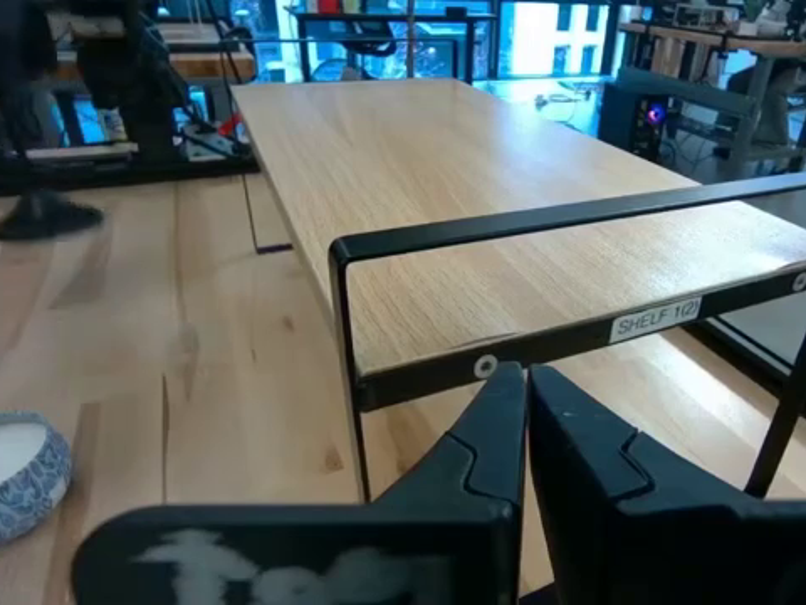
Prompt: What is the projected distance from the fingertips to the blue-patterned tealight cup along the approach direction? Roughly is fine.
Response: 4 inches

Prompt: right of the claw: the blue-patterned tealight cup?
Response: no

